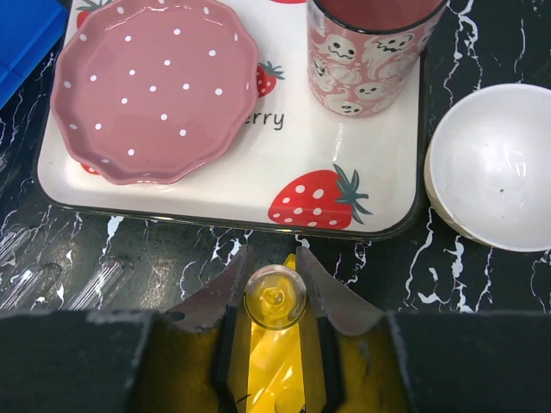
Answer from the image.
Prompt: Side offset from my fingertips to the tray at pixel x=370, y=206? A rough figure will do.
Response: right: 0.08 meters

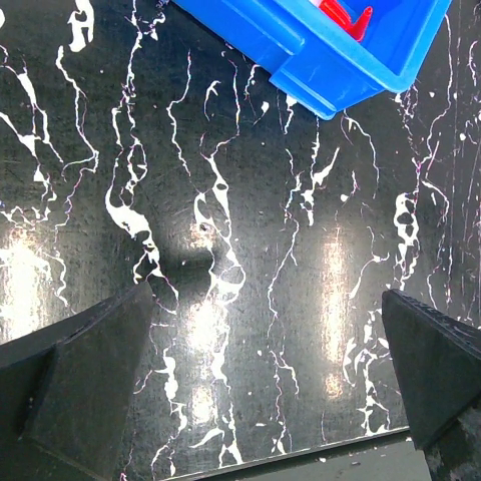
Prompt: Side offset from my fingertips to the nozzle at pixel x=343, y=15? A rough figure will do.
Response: right: 0.05 meters

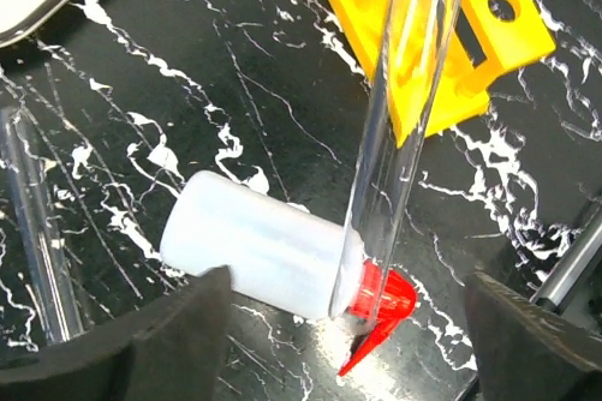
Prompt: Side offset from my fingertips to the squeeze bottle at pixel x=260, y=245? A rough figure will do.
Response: left: 0.05 meters

